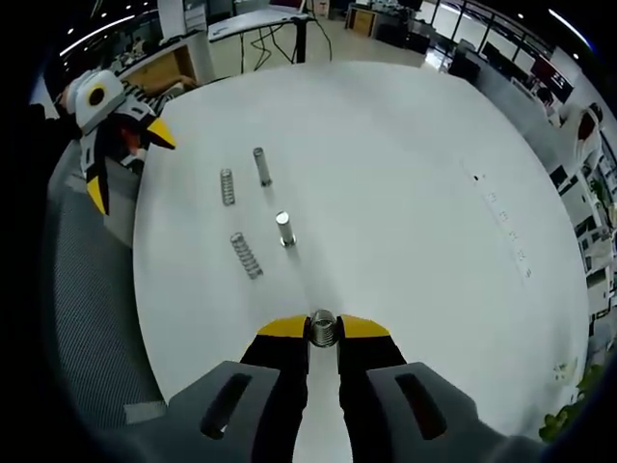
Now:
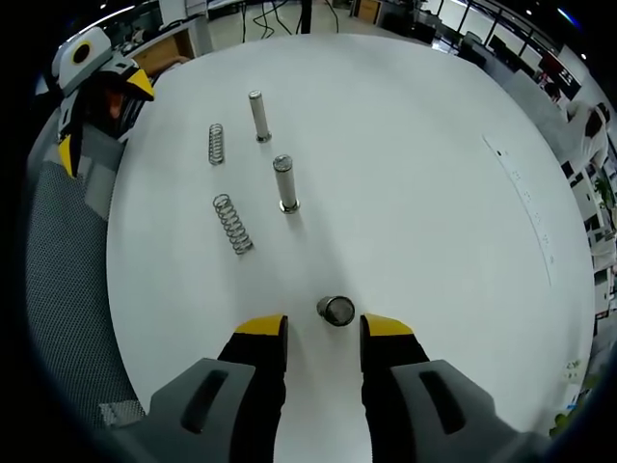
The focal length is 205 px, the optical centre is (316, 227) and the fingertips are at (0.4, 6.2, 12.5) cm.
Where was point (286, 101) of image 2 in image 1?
[284, 145]
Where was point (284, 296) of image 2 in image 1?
[287, 309]
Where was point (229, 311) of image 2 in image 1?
[246, 321]
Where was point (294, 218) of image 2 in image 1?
[293, 250]
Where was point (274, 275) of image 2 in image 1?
[279, 294]
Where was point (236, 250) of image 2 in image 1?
[249, 275]
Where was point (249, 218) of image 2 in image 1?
[258, 250]
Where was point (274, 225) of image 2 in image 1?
[277, 255]
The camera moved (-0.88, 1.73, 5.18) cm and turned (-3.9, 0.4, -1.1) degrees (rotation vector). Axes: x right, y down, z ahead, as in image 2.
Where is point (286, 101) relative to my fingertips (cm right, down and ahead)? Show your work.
In image 1: (284, 145)
Lens distortion: too large to triangulate
Depth ≈ 22.2 cm
Right of the camera ≈ -3.7 cm
Down from the camera ≈ -15.9 cm
Offset = (right, down, depth) - fingertips = (-3.7, -15.9, 22.2) - (0.4, 6.2, 12.5) = (-4.1, -22.1, 9.7) cm
Between the fingers? no
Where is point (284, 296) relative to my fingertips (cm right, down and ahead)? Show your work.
In image 1: (287, 309)
Lens distortion: small
Corrected for the turn = (287, 309) rotated by (3.9, -0.4, 1.1) degrees = (285, 293)
Shift in y = 293 - 296 = -3 px, too small to triangulate
Depth ≈ 14.2 cm
Right of the camera ≈ -2.3 cm
Down from the camera ≈ 5.0 cm
Offset = (right, down, depth) - fingertips = (-2.3, 5.0, 14.2) - (0.4, 6.2, 12.5) = (-2.7, -1.2, 1.7) cm
Between the fingers? no
